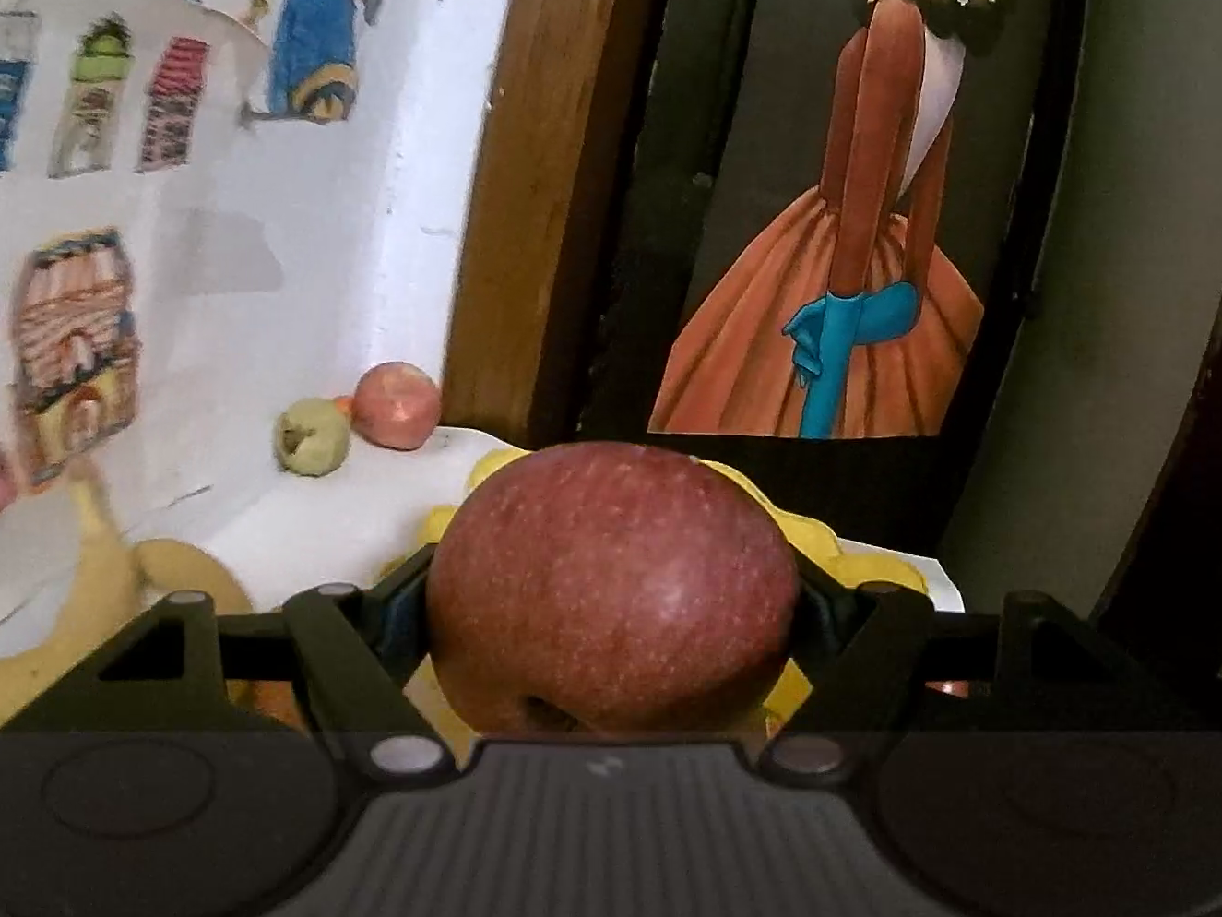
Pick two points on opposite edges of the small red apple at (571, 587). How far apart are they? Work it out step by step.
Actual size ≈ 6.4 cm
Edges: (427, 589), (797, 586)
Apparent size = √((797 − 427)² + (589 − 586)²) = 370 px
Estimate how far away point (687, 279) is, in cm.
77.8
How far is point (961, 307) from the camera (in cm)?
99.5
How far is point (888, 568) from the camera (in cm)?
28.1
